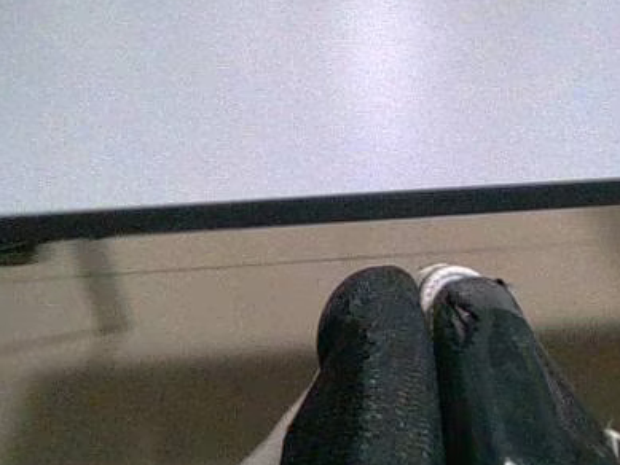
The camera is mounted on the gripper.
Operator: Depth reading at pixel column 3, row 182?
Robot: 282 mm
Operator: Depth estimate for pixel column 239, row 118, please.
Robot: 319 mm
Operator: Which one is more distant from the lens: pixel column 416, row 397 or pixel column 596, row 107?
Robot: Pixel column 596, row 107
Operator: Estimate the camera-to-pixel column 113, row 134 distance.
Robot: 310 mm
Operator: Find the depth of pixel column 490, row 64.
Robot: 363 mm
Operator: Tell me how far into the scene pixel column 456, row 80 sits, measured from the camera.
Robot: 347 mm
